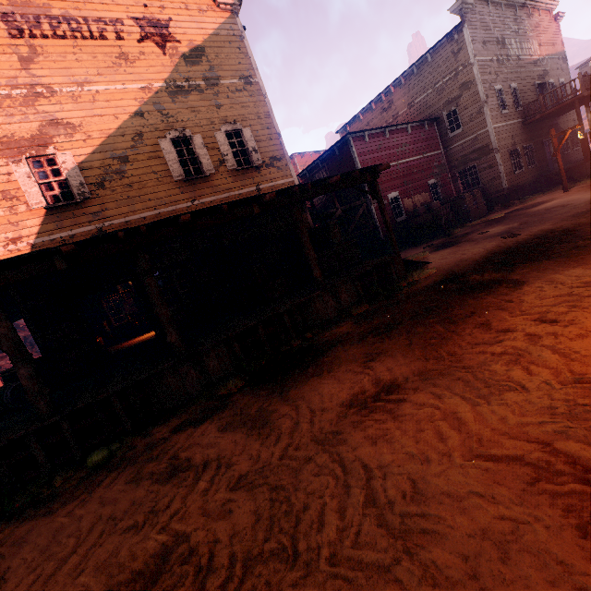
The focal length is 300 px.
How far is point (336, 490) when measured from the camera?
110 inches

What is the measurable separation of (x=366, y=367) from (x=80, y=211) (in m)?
9.28

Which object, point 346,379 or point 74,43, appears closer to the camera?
point 346,379

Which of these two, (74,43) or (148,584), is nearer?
(148,584)

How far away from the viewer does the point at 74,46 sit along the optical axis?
29.2 feet

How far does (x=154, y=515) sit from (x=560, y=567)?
12.0 feet

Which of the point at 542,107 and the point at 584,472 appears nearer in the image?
the point at 584,472

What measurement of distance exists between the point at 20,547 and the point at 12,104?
10.5 metres

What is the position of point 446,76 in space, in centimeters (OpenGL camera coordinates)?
(968, 1407, -1895)

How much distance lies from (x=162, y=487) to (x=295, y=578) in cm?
240

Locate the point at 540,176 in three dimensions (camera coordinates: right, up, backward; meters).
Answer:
(16.79, 8.13, -20.23)

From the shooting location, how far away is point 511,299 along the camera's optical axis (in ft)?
17.9

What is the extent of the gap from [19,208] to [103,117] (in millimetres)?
3678

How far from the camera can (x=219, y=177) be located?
35.5 ft

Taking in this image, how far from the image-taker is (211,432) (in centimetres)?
472

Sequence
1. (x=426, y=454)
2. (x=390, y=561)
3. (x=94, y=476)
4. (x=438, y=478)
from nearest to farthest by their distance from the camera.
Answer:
(x=390, y=561), (x=438, y=478), (x=426, y=454), (x=94, y=476)

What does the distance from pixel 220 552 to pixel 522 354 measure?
4035 mm

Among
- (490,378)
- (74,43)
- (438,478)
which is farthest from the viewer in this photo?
(74,43)

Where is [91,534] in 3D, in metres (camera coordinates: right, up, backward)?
(-2.37, -2.78, -3.44)

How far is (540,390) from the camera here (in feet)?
10.1

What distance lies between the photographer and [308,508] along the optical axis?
2691 mm

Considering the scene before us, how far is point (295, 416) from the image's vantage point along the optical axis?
14.0 feet

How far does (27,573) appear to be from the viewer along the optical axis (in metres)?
3.20
